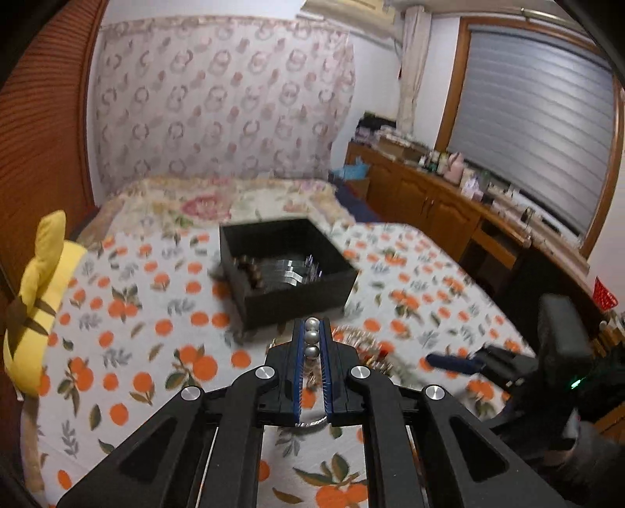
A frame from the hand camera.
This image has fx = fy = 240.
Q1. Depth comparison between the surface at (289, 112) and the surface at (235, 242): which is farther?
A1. the surface at (289, 112)

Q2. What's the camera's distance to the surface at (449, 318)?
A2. 311 mm

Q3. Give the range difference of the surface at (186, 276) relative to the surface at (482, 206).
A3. -914 mm

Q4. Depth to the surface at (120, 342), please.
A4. 182 mm

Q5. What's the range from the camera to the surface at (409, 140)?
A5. 1558 mm

